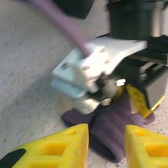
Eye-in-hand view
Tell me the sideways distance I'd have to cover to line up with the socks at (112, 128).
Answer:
0.7 cm to the right
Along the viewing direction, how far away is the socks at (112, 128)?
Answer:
17.4 cm
